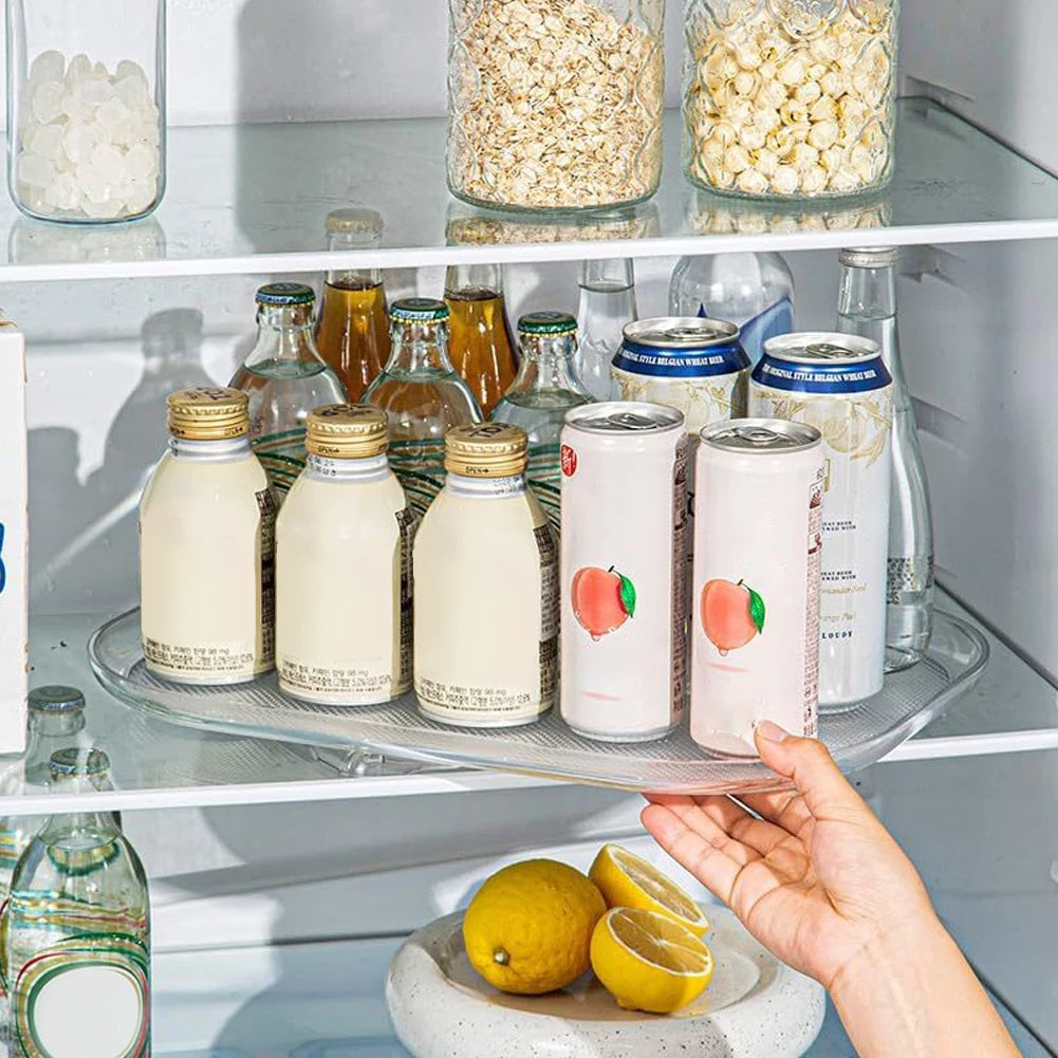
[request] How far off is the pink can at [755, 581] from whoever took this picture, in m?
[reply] The pink can at [755, 581] sits about 1.355 metres away.
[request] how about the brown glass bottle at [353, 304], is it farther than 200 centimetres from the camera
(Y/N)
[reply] N
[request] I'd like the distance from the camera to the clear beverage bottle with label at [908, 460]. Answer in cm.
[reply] Somewhere near 154.0 centimetres.
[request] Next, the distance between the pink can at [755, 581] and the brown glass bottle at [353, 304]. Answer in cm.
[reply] roughly 29.1 centimetres
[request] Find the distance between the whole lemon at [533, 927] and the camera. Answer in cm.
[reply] Its depth is about 155.9 centimetres.
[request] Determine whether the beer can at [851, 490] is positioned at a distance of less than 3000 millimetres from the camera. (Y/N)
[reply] Y
